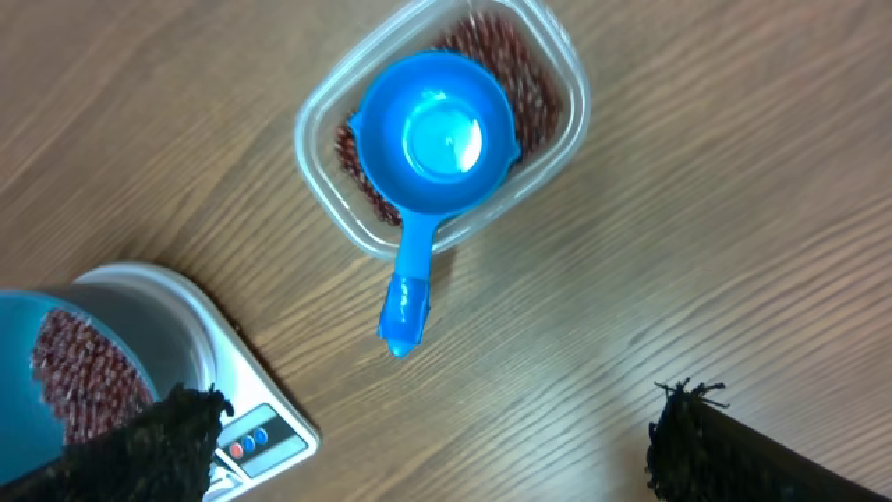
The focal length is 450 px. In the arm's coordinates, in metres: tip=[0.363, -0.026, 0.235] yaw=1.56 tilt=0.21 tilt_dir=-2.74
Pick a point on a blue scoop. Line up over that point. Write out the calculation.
Blue scoop: pixel (432, 123)
Where the gripper would land: (468, 237)
Error right in the picture ≈ -0.024 m
Error up in the picture ≈ 0.066 m
Picture right, in the arm's axes = (cos(yaw), sin(yaw)) = (cos(1.56), sin(1.56)) = (0.011, 1.000)
Picture up, in the arm's axes = (-sin(yaw), cos(yaw)) = (-1.000, 0.011)
Move = error right × picture right + error up × picture up = -0.024 × (0.011, 1.000) + 0.066 × (-1.000, 0.011) = (-0.066, -0.023) m
Goal = tip + move = (0.363, -0.026) + (-0.066, -0.023) = (0.297, -0.049) m
Distance to move = √((-0.066)² + (-0.023)²) = 0.070 m
Lined up before the move (within 0.02 m)? 0.070 ≥ 0.02, so no
